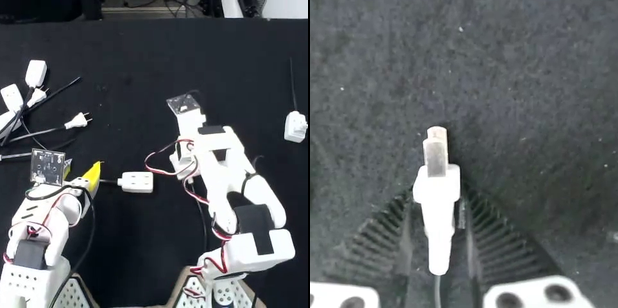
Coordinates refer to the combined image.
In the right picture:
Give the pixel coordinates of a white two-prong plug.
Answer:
[436,189]

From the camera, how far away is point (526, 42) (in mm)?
99

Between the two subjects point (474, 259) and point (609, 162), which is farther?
point (609, 162)

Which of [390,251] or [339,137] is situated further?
[339,137]

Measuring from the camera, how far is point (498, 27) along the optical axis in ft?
0.319

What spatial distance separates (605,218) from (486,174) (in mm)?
50

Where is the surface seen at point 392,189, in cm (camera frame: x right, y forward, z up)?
(-2.7, 11.8, -1.3)

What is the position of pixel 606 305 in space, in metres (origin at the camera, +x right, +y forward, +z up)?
(0.062, 0.139, -0.066)

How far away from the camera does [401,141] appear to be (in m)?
0.111

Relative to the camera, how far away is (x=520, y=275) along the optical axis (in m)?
0.084

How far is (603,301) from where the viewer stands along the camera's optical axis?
139 mm

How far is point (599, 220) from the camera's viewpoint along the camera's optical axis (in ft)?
0.404

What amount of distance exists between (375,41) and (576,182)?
0.086 m

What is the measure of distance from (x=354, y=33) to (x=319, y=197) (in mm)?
62

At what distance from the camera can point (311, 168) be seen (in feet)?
0.378

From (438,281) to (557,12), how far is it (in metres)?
0.112

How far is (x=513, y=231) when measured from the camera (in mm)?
98
